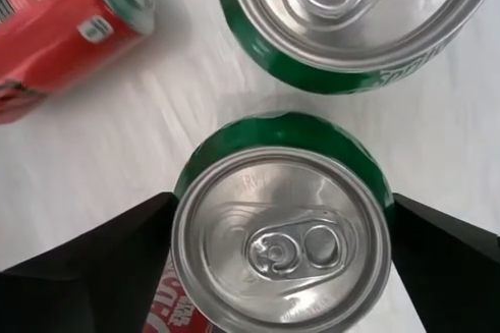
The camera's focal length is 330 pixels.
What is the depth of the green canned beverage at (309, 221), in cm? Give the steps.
Actual size ≈ 5.5 cm
Endpoints: (175, 220), (386, 223)
Size in pixels = √((386 − 175)² + (223 − 220)²) = 211 px
Distance = focal length × actual size / size in pixels = 330 × 5.5 / 211 = 8.6 cm
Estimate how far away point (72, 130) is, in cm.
22.2
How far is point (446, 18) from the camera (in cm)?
6.4
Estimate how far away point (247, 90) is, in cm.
19.7
